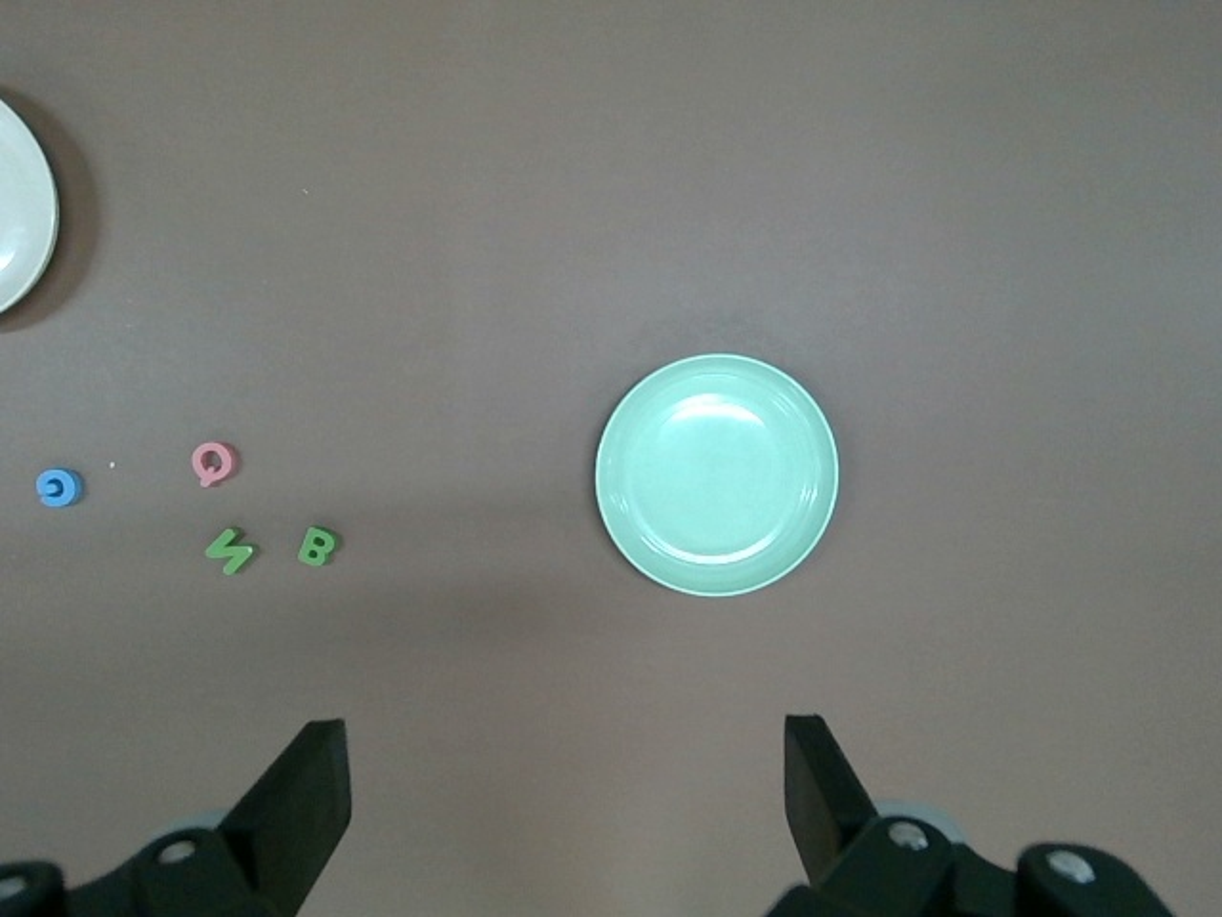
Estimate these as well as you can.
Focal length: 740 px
The green plate located at (x=716, y=476) has a width of 19.9cm.
The photo places the green plate located at (x=716, y=476) at a depth of 61.6cm.
